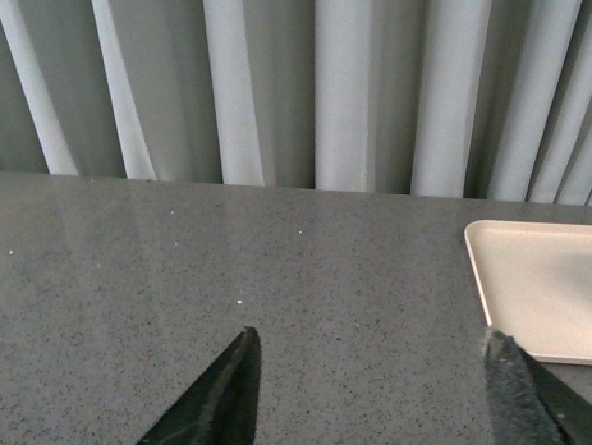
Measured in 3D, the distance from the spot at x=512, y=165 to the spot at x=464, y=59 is 6.3 in.
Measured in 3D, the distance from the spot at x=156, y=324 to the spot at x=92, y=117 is 14.8 in.
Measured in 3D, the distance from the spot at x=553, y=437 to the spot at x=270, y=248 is 20.1 in.
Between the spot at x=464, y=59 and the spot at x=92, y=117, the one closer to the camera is the spot at x=464, y=59.
